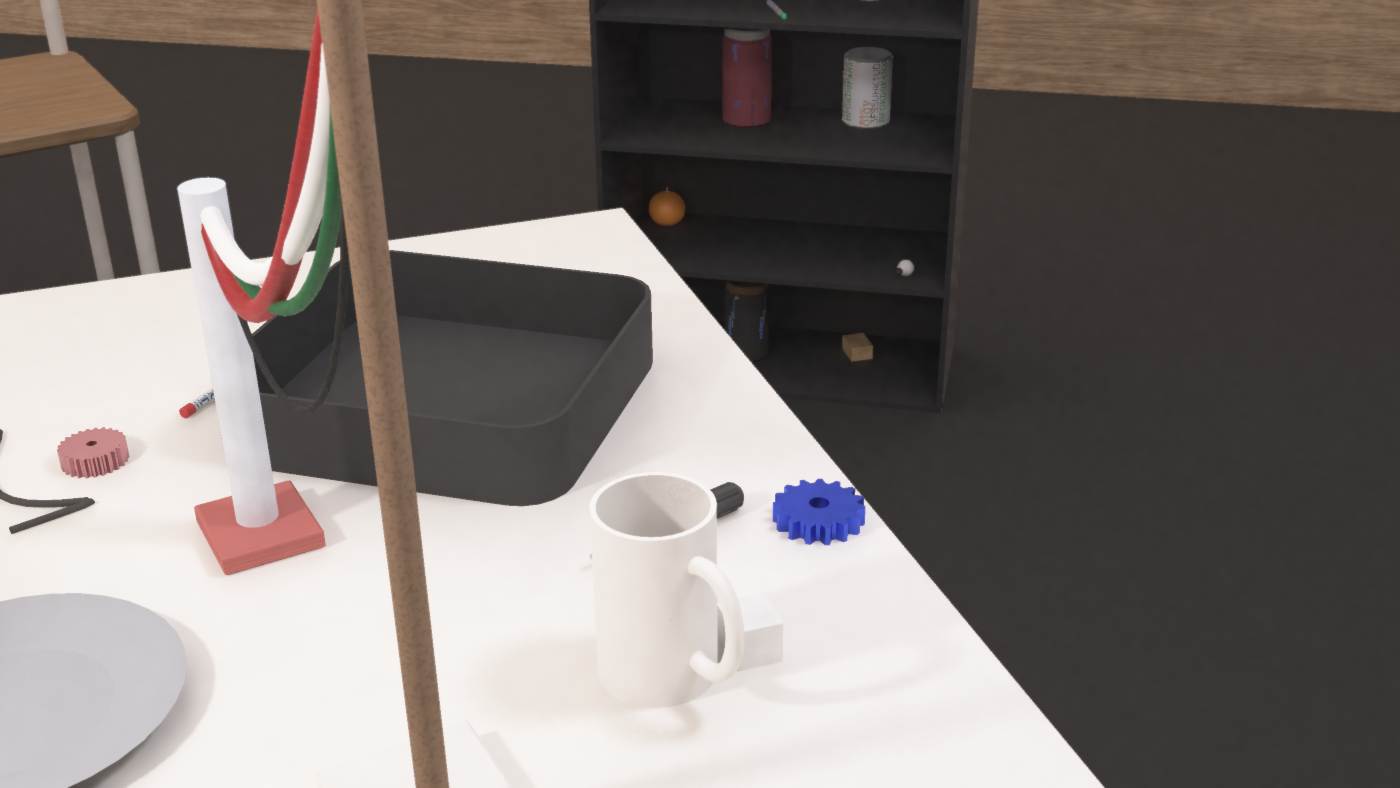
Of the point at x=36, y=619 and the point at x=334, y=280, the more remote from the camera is the point at x=334, y=280.
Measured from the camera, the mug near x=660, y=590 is 83.5 cm away.
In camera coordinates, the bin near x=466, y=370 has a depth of 121.6 cm.
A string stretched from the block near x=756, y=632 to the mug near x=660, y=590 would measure 8.1 cm.
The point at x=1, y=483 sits 108.5 cm from the camera.
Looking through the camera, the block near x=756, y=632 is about 89.0 cm away.
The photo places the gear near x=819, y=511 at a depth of 101.9 cm.
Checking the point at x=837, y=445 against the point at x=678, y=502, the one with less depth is the point at x=678, y=502.
